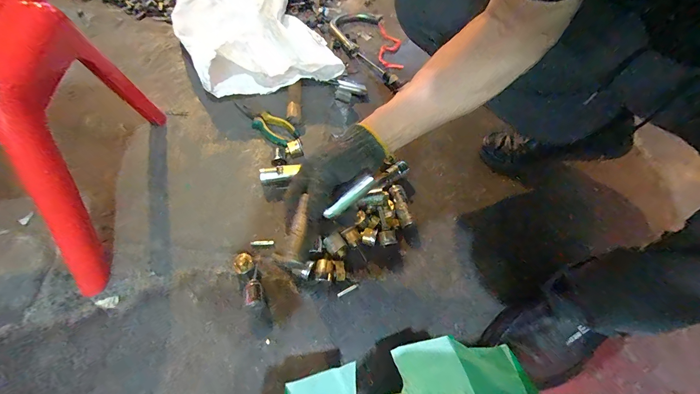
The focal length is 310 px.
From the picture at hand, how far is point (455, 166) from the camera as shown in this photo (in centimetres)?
62.2

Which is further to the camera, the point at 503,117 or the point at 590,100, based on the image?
the point at 503,117

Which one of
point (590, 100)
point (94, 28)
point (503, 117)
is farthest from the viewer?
point (94, 28)

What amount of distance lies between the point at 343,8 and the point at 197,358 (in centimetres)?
100.5

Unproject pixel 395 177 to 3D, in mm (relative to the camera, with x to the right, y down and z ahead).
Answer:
(82, -35, 563)

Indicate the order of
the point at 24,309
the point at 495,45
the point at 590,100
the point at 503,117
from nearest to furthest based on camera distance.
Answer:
the point at 495,45 → the point at 24,309 → the point at 590,100 → the point at 503,117

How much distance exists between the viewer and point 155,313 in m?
0.432

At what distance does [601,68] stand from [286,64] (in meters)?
0.579

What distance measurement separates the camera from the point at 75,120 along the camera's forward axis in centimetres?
60.2

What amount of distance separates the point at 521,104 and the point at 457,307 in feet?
1.377

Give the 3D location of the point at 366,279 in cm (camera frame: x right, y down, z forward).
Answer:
(2.6, 12.8, 48.3)

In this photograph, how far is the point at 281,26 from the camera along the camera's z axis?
2.335ft

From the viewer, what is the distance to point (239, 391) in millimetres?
395

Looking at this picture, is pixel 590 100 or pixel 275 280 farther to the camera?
pixel 590 100

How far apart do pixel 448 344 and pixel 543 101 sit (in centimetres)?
51.3

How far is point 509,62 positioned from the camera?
354 millimetres

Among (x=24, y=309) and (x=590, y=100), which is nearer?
(x=24, y=309)

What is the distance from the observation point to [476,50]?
1.154 ft

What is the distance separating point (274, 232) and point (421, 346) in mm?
280

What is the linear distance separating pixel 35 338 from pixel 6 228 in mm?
192

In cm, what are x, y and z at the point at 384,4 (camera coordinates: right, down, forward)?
(11.1, -62.8, 101.2)

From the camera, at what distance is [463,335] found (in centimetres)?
43.6

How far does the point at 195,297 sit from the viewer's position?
44.9cm
